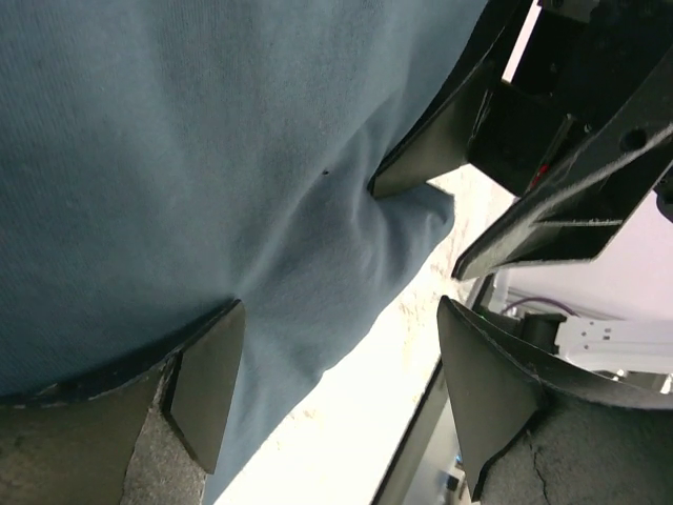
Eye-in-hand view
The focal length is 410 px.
pixel 570,200 vs pixel 55,375 nearer - pixel 55,375
pixel 509,433 depth - 0.084 m
which nearer pixel 100,110 or pixel 464,233 - pixel 100,110
front-most of pixel 463,388, pixel 26,334 - pixel 26,334
3D dist pixel 570,200 to pixel 509,433 - 0.125 m
